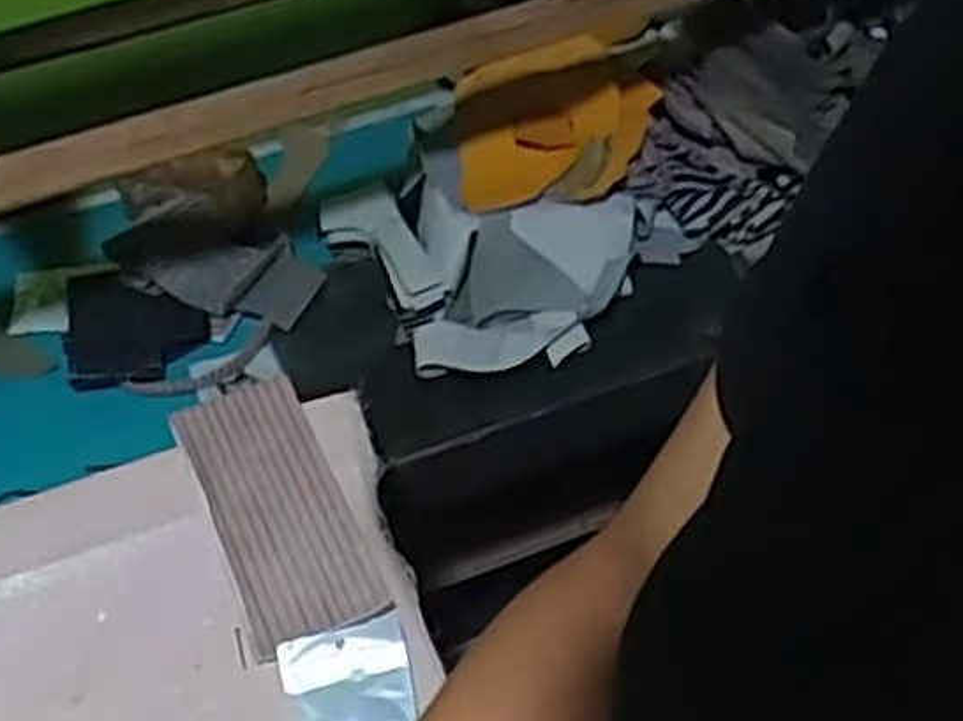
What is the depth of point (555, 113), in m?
0.974
